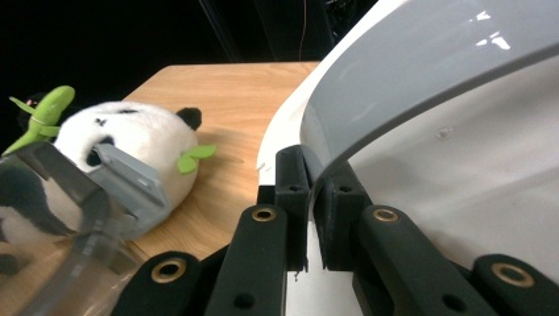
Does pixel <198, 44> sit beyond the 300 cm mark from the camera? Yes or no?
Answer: no
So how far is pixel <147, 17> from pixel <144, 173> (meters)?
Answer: 1.161 m
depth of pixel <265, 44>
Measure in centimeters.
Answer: 139.5 cm
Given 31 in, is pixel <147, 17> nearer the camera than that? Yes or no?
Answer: no
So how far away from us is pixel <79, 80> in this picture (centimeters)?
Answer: 98.1 cm
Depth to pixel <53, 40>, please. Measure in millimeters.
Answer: 911 mm
